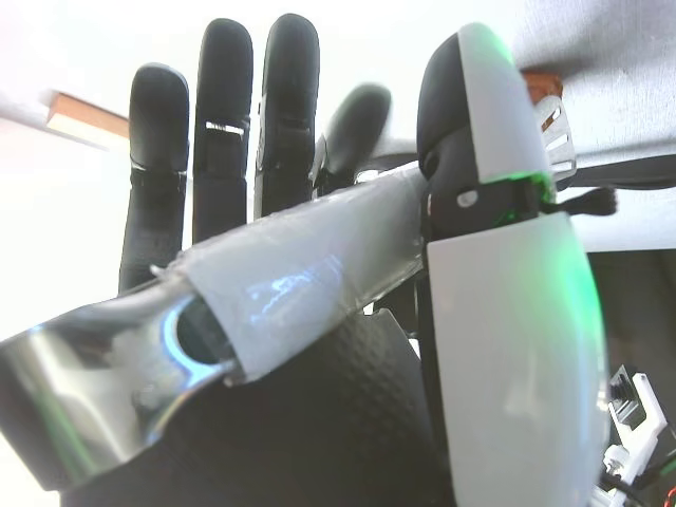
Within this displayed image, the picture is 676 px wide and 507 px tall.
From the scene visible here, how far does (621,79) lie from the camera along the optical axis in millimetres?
162

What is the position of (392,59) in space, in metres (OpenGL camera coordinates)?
(0.027, 0.107, -0.167)

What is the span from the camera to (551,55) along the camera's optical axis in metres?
0.15

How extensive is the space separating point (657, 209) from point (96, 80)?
49.9 centimetres

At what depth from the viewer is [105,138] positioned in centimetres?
23.2

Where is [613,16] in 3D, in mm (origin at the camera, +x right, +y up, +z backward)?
(113, 105, -128)

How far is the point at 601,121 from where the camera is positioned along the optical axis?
0.20 m

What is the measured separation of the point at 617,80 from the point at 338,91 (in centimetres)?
14.7

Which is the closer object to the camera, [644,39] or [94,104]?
[644,39]

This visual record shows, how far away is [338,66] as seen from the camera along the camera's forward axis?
173mm

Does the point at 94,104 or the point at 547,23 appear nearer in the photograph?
the point at 547,23

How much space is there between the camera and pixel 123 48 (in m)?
0.16

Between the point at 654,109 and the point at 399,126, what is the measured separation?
14.7 cm

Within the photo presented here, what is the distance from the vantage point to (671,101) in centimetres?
17.2

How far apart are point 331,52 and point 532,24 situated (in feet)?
0.30

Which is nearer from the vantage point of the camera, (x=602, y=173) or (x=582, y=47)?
(x=582, y=47)

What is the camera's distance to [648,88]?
6.50 inches

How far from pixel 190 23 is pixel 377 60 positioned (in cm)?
9.0

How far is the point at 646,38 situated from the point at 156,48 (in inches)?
9.03

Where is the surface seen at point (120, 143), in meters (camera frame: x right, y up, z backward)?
(-0.161, 0.095, -0.241)

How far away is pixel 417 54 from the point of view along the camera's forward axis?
16.1cm
